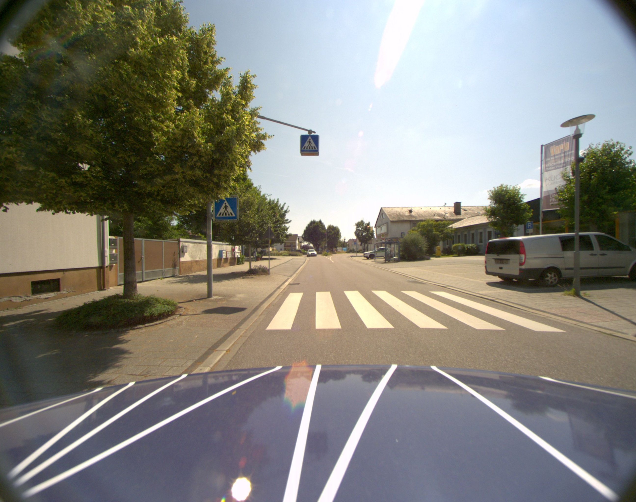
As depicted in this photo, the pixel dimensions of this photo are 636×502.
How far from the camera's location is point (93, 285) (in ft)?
24.1

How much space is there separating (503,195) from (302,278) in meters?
14.2

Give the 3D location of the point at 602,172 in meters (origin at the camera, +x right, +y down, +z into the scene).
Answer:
(11.62, -3.31, 9.18)

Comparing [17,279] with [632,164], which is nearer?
[17,279]

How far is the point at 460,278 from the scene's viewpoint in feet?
37.6

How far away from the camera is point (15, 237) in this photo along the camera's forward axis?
215 inches

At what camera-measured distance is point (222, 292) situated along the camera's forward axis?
891 cm

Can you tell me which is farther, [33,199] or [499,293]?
[499,293]

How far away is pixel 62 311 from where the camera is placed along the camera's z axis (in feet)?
18.9

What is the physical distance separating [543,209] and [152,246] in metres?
20.2

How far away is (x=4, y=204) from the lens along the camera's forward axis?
2.93m

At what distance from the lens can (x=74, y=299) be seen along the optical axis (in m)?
6.74

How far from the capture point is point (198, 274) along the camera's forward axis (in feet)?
45.1

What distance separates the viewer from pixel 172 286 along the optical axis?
959 cm

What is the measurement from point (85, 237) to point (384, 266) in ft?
61.3

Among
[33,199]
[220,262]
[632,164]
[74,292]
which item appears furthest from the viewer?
[220,262]

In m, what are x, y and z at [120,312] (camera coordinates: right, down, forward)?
(-4.00, 1.19, 4.50)

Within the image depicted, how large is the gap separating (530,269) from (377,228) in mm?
51477

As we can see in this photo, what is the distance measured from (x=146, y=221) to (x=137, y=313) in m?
1.98

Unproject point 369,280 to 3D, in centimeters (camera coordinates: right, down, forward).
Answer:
(265, 142, 1174)

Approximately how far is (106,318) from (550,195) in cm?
1884

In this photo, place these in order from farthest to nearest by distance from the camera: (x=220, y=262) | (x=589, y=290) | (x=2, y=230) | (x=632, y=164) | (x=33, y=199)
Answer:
(x=220, y=262), (x=632, y=164), (x=589, y=290), (x=2, y=230), (x=33, y=199)
